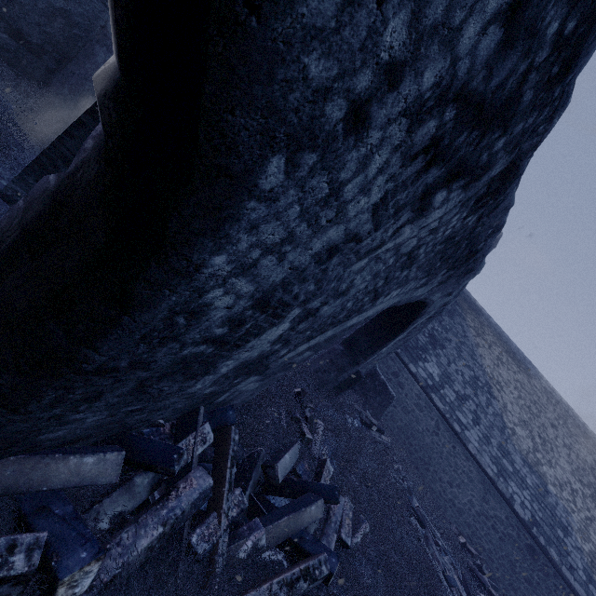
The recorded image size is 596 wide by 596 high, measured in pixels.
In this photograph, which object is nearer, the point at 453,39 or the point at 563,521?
the point at 453,39

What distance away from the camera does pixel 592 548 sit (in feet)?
41.2

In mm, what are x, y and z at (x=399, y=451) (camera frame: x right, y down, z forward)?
(4398, 6607, 12852)

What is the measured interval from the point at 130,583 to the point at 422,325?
794 cm

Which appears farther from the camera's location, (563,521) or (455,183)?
(563,521)

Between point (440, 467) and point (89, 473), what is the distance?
49.9 feet

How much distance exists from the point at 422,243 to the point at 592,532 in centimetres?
1901

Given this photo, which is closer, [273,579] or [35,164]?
[273,579]

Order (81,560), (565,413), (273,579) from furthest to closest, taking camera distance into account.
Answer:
1. (565,413)
2. (273,579)
3. (81,560)

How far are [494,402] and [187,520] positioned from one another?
17100 millimetres

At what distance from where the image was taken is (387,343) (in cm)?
792

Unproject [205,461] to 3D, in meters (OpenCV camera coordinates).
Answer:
(-1.02, 1.80, 3.29)

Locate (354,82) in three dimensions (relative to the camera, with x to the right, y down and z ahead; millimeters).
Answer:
(165, -633, 875)

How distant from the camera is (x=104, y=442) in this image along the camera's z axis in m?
2.06

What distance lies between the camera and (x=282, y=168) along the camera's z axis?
3.23 ft

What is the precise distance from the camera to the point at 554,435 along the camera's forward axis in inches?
615

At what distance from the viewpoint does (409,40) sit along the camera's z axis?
0.88 meters

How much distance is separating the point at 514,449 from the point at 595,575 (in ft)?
15.9

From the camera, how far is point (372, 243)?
2.00m

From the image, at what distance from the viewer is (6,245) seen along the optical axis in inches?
53.4

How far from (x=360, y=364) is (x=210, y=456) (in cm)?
571

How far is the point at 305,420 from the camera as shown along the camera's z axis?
19.3 feet

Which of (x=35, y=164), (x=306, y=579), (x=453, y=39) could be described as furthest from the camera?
(x=35, y=164)
